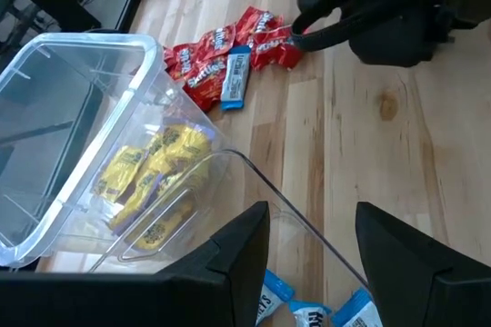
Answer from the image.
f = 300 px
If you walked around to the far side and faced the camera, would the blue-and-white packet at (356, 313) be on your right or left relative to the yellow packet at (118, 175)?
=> left
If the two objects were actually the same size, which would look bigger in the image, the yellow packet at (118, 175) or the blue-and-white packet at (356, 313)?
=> the blue-and-white packet
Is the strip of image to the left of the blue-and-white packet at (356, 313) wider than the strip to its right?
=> yes
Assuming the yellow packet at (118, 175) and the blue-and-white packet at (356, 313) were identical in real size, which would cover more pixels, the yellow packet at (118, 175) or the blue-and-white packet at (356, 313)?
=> the blue-and-white packet
